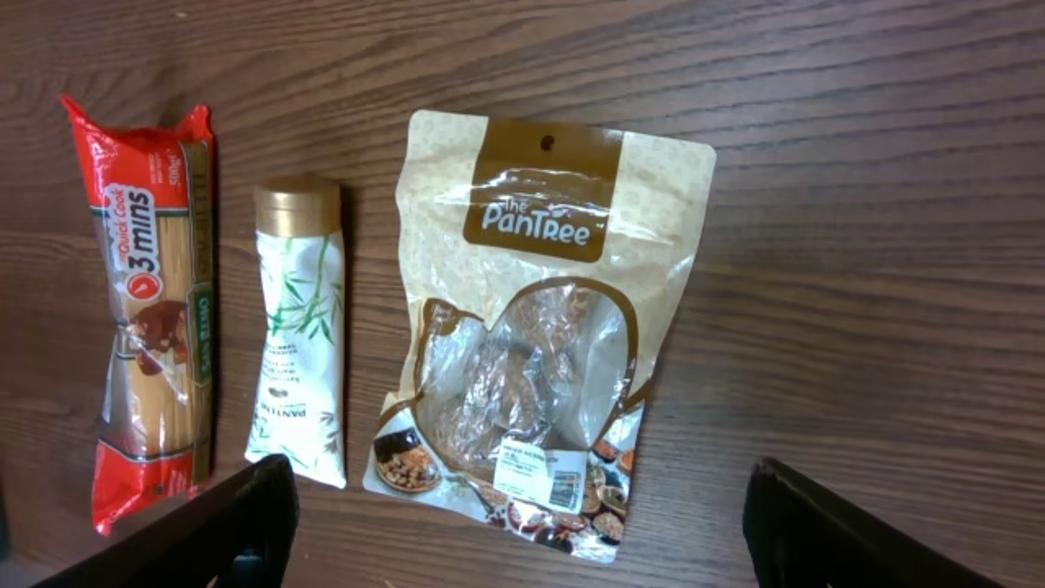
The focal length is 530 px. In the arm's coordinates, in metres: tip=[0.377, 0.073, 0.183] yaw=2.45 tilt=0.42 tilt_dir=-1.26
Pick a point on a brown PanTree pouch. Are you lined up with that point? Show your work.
Brown PanTree pouch: at (552, 209)
Going straight down, the gripper lands at: (647, 291)
Offset right in the image ≈ -0.047 m
Offset up in the image ≈ 0.039 m
Image right, in the arm's axes = (cos(yaw), sin(yaw)) = (cos(2.45), sin(2.45)) = (-0.770, 0.638)
Image up, in the arm's axes = (-sin(yaw), cos(yaw)) = (-0.638, -0.770)
Move = offset right · image right + offset up · image up = -0.047 · (-0.770, 0.638) + 0.039 · (-0.638, -0.770) = (0.011, -0.060) m
Target = tip + move = (0.377, 0.073) + (0.011, -0.060) = (0.388, 0.013) m
Length of the move = √(0.011² + (-0.060)²) = 0.061 m
Lined up (within 0.02 m)? 0.061 ≥ 0.02, so no
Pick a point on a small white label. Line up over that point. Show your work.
Small white label: at (539, 476)
Going straight down, the gripper lands at: (647, 291)
Offset right in the image ≈ -0.050 m
Offset up in the image ≈ -0.103 m
Image right, in the arm's axes = (cos(yaw), sin(yaw)) = (cos(2.45), sin(2.45)) = (-0.770, 0.638)
Image up, in the arm's axes = (-sin(yaw), cos(yaw)) = (-0.638, -0.770)
Move = offset right · image right + offset up · image up = -0.050 · (-0.770, 0.638) + (-0.103) · (-0.638, -0.770) = (0.104, 0.047) m
Target = tip + move = (0.377, 0.073) + (0.104, 0.047) = (0.481, 0.120) m
Length of the move = √(0.104² + 0.047²) = 0.114 m
Lined up before the move (within 0.02 m)? 0.114 ≥ 0.02, so no
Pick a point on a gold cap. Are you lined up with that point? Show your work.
Gold cap: at (296, 198)
Going straight down, the gripper lands at: (647, 291)
Offset right in the image ≈ -0.189 m
Offset up in the image ≈ 0.043 m
Image right, in the arm's axes = (cos(yaw), sin(yaw)) = (cos(2.45), sin(2.45)) = (-0.770, 0.638)
Image up, in the arm's axes = (-sin(yaw), cos(yaw)) = (-0.638, -0.770)
Move = offset right · image right + offset up · image up = -0.189 · (-0.770, 0.638) + 0.043 · (-0.638, -0.770) = (0.118, -0.154) m
Target = tip + move = (0.377, 0.073) + (0.118, -0.154) = (0.495, -0.081) m
Length of the move = √(0.118² + (-0.154)²) = 0.194 m
Lined up (within 0.02 m)? 0.194 ≥ 0.02, so no
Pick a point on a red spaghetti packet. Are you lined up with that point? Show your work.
Red spaghetti packet: at (147, 165)
Going straight down, the gripper lands at: (647, 291)
Offset right in the image ≈ -0.305 m
Offset up in the image ≈ 0.061 m
Image right, in the arm's axes = (cos(yaw), sin(yaw)) = (cos(2.45), sin(2.45)) = (-0.770, 0.638)
Image up, in the arm's axes = (-sin(yaw), cos(yaw)) = (-0.638, -0.770)
Move = offset right · image right + offset up · image up = -0.305 · (-0.770, 0.638) + 0.061 · (-0.638, -0.770) = (0.196, -0.242) m
Target = tip + move = (0.377, 0.073) + (0.196, -0.242) = (0.573, -0.169) m
Length of the move = √(0.196² + (-0.242)²) = 0.311 m
Lined up (within 0.02 m)? 0.311 ≥ 0.02, so no
